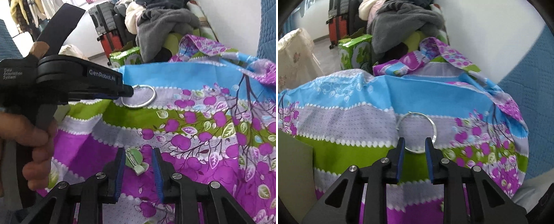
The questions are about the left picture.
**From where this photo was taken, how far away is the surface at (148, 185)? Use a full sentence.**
In this image, the depth of the surface at (148, 185) is roughly 12.6 cm.

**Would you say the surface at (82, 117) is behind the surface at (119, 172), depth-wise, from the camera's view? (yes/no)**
Yes.

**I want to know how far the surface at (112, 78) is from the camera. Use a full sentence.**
In camera coordinates, the surface at (112, 78) has a depth of 11.5 cm.

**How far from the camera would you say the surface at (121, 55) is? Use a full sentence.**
The range from the camera to the surface at (121, 55) is 67.0 cm.

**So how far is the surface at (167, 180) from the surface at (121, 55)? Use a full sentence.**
As the crow flies, the surface at (167, 180) to the surface at (121, 55) is 70.7 cm.

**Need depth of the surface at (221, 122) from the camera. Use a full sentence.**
Looking through the camera, the surface at (221, 122) is about 15.3 cm away.

